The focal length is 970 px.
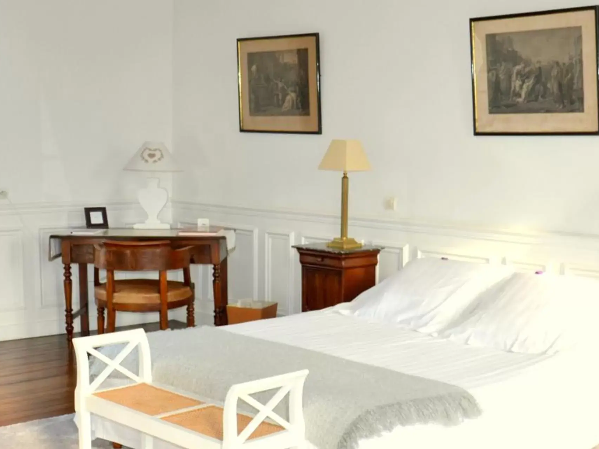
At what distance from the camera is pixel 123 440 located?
415 cm

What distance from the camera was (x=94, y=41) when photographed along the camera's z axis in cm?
691

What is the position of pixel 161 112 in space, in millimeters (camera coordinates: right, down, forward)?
(-1028, -833, 7272)

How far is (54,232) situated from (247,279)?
1.38 metres

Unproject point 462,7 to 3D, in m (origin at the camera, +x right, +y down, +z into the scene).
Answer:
(0.88, -1.17, 5.26)

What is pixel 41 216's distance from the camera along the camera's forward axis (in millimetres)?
6748

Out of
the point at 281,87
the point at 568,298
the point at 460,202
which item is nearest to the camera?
the point at 568,298

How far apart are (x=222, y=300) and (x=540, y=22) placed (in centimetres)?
282

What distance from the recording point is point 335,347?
4272 mm

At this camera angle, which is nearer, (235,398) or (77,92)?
(235,398)

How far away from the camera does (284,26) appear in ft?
20.8

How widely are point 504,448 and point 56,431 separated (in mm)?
2108

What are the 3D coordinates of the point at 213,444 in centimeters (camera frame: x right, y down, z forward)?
(-28, 71, 317)

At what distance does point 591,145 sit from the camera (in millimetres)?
4757

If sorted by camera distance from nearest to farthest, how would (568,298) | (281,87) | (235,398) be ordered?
(235,398)
(568,298)
(281,87)

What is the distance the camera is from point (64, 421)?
4682mm

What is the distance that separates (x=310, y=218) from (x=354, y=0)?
139 centimetres

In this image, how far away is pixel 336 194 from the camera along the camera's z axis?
607 cm

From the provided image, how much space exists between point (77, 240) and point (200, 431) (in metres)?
3.34

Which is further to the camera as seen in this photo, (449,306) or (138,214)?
(138,214)

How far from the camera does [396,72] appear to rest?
5.64 metres

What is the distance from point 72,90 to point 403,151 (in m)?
2.54

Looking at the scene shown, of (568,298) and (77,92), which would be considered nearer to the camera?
(568,298)
